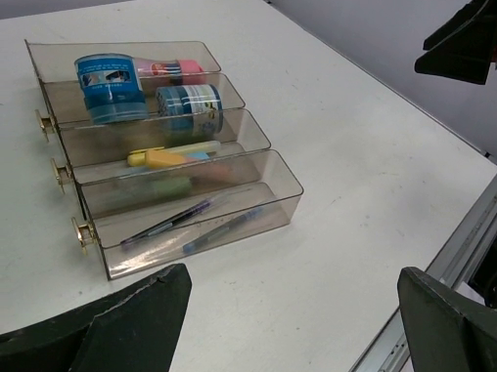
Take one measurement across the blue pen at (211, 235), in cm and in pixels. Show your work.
Physical span ≈ 9.7 cm
Opposite edges: (183, 251), (262, 208)
Span in pixels = √((262 - 183)² + (251 - 208)²) = 90 px
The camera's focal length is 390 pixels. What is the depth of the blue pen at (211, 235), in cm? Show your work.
Distance = focal length × physical span / span in pixels = 390 × 9.7 / 90 = 42.0 cm
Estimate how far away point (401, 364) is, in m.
0.427
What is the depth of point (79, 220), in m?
0.412
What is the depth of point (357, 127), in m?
0.666
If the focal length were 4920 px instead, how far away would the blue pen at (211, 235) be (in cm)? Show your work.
Distance = focal length × physical span / span in pixels = 4920 × 9.7 / 90 = 530.3 cm
